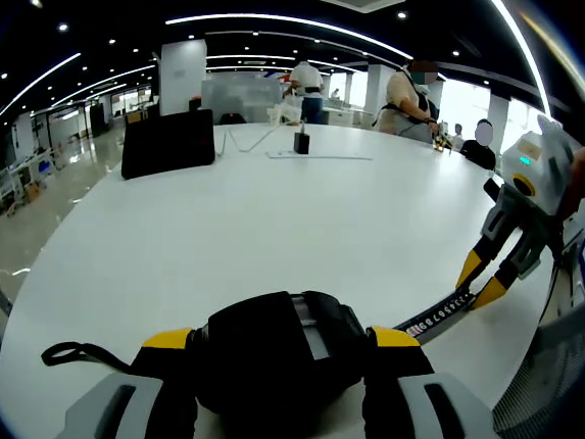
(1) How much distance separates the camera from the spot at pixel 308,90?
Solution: about 247.2 cm
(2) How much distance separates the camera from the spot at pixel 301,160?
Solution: about 52.6 cm
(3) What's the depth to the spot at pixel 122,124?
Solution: about 369.6 cm
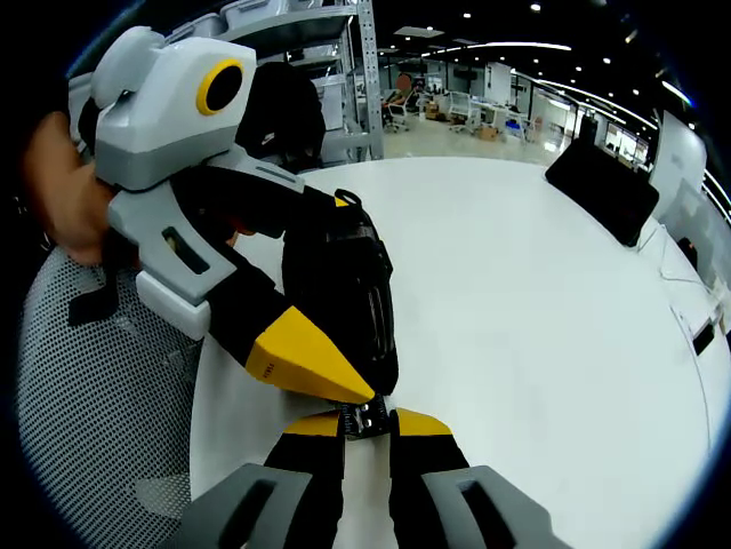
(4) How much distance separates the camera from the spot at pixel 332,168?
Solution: about 41.3 cm
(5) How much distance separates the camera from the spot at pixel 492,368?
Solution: about 13.7 cm
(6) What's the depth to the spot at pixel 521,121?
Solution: about 288.0 cm
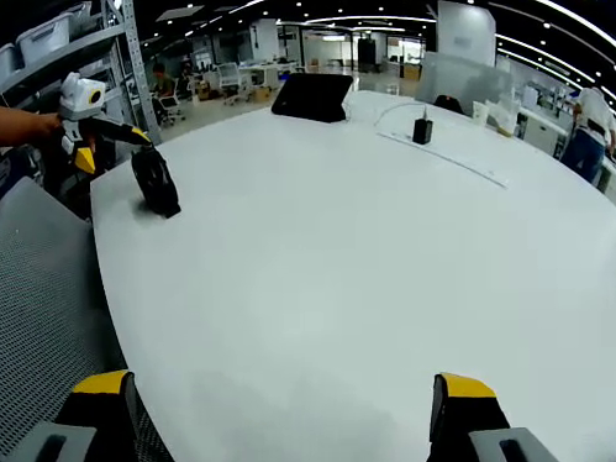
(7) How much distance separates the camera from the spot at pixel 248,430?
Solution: about 13.2 cm
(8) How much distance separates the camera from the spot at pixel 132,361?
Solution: about 16.3 cm
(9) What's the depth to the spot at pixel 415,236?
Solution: about 27.2 cm
